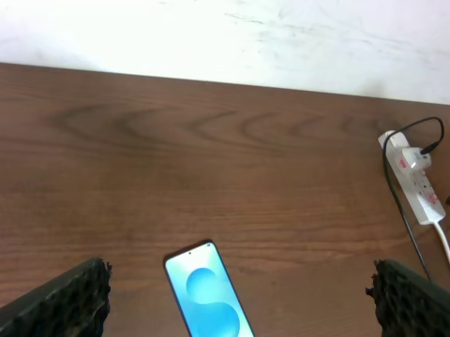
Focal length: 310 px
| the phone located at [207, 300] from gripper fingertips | 32.9 cm |
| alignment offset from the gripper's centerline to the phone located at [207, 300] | 4.3 cm left and 25.3 cm down |
